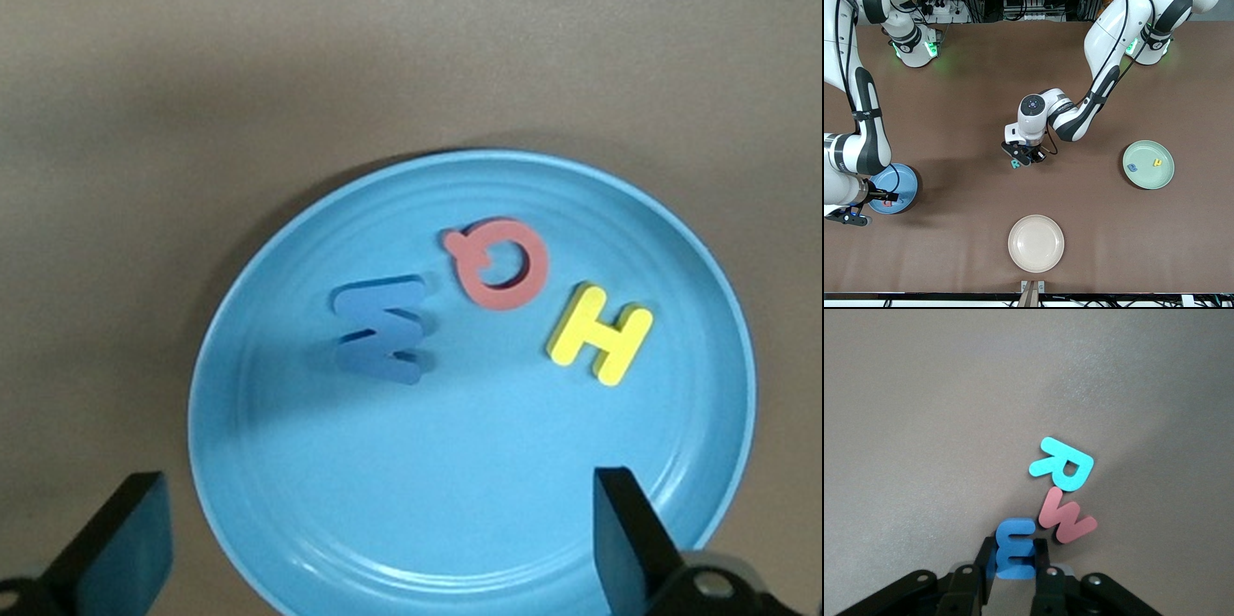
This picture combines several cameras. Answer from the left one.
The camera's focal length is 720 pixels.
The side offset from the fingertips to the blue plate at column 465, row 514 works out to 1.0 in right.
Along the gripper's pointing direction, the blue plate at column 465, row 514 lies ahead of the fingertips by 4.0 in.
